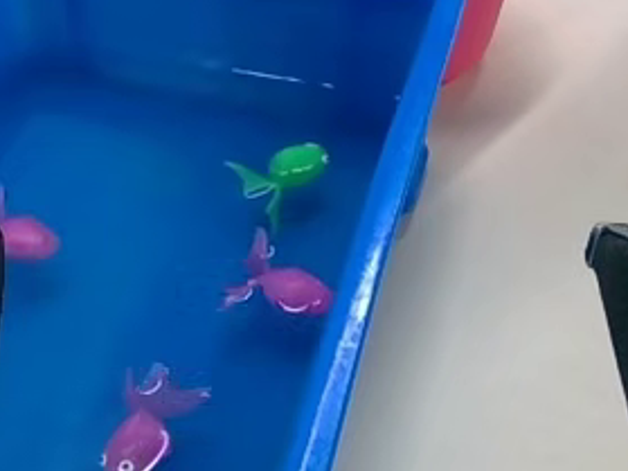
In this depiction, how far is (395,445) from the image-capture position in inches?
10.55

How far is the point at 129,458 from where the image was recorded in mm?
248

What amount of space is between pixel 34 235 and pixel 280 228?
8.8 centimetres

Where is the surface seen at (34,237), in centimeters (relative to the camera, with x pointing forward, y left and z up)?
(31.2, 10.0, -0.1)

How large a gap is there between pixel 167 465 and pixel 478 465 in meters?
0.093

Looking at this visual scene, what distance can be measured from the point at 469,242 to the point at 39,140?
0.177 meters

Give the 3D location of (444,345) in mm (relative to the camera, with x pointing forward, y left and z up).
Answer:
(297, -43, -37)

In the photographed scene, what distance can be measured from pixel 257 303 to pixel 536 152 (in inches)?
5.94

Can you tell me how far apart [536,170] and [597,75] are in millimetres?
79

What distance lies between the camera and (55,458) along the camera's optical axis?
0.250m

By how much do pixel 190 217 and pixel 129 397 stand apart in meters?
0.085

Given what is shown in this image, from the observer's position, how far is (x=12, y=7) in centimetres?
35.4

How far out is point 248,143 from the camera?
35.8 centimetres

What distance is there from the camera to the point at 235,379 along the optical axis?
272 millimetres

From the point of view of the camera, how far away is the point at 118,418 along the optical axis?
0.260m

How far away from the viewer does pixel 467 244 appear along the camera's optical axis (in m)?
0.335

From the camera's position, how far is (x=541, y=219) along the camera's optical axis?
0.351 m

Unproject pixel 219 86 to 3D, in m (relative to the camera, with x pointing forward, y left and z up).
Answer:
(0.365, 0.039, 0.060)
